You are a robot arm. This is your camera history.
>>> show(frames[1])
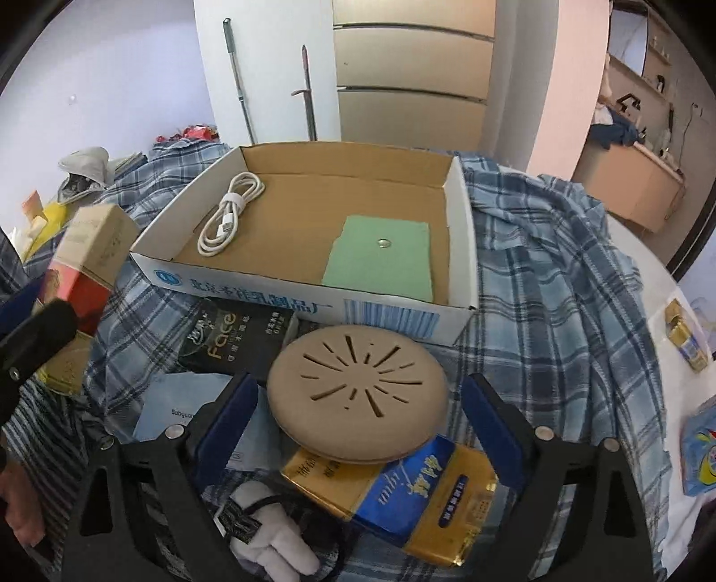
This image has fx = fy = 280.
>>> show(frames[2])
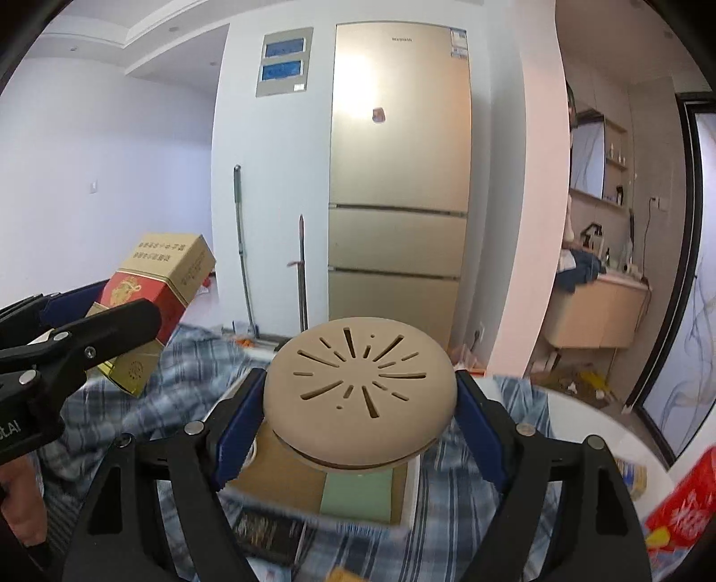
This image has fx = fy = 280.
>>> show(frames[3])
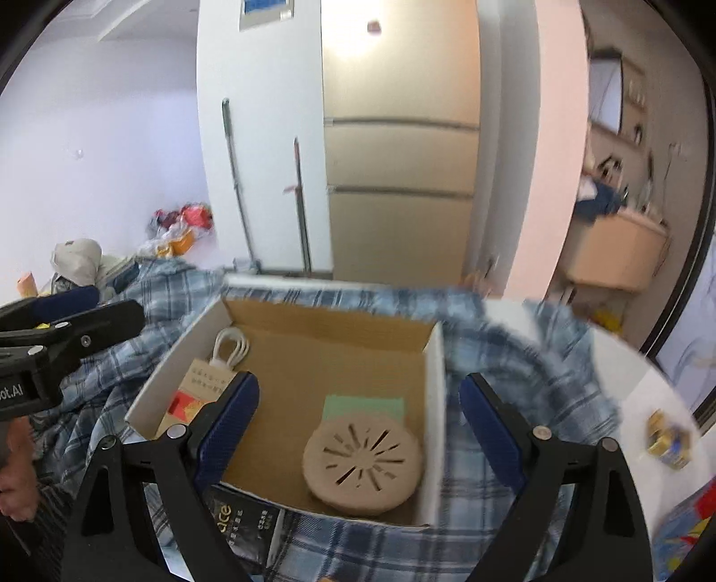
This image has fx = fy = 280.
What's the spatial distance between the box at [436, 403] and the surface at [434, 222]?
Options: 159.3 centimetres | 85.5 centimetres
85.5 centimetres
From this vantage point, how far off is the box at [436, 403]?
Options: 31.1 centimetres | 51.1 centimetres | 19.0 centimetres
19.0 centimetres
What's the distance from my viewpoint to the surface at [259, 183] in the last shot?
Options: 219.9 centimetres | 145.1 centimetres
145.1 centimetres
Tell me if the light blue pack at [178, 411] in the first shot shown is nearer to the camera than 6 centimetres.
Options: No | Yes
No
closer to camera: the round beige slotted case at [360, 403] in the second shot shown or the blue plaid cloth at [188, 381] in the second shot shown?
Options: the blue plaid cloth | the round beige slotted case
the round beige slotted case
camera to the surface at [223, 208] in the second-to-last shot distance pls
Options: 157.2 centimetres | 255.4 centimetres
157.2 centimetres
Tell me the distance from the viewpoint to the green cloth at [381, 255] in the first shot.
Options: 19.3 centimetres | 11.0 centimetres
19.3 centimetres
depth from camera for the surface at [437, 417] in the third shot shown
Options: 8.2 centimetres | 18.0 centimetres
18.0 centimetres
